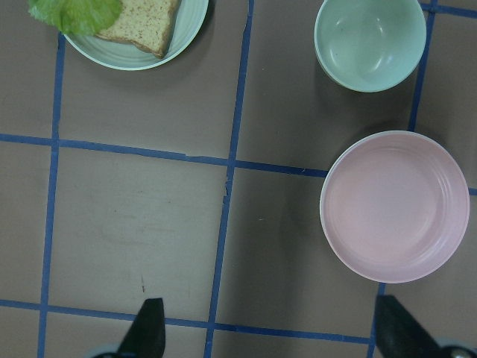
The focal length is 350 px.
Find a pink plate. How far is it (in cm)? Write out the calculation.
Pixel: (394, 206)
Edge pixels: (361, 139), (428, 274)
Apparent span = sqrt((428 - 361)**2 + (274 - 139)**2) = 151 px
Actual span ~ 21.4 cm
Distance = focal length * actual span / apparent span = 350 * 21.4 / 151 = 49.6 cm
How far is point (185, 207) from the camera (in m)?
0.493
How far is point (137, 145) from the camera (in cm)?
47.9
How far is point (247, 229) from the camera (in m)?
0.501
